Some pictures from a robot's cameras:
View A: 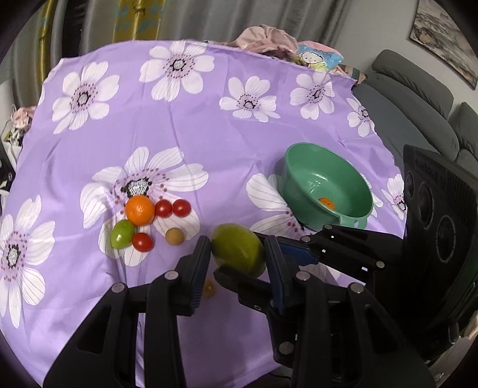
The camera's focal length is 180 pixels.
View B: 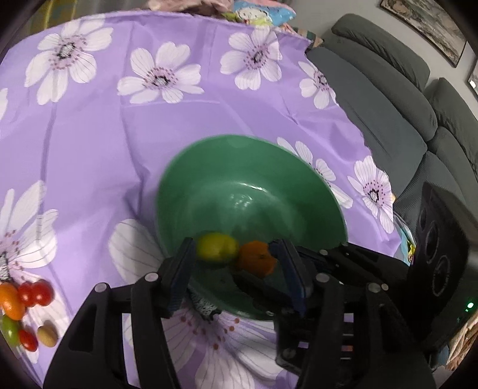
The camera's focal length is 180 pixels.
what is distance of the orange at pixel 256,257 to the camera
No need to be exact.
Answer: 17 centimetres
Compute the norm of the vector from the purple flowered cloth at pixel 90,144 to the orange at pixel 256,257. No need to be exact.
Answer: 29 centimetres
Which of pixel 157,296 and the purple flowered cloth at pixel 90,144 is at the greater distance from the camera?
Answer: the purple flowered cloth at pixel 90,144
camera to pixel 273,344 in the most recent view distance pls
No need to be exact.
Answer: 15 centimetres
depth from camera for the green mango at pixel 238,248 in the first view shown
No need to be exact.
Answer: 14 centimetres
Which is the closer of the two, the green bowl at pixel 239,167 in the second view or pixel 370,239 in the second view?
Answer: the green bowl at pixel 239,167 in the second view
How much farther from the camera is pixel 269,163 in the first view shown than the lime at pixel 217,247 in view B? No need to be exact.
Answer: 23 centimetres
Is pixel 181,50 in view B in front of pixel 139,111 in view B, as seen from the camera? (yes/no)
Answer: no
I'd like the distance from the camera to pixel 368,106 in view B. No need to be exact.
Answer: 49 centimetres
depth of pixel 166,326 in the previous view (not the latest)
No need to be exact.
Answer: 5 centimetres
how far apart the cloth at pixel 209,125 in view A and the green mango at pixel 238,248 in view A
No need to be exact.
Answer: 40 centimetres
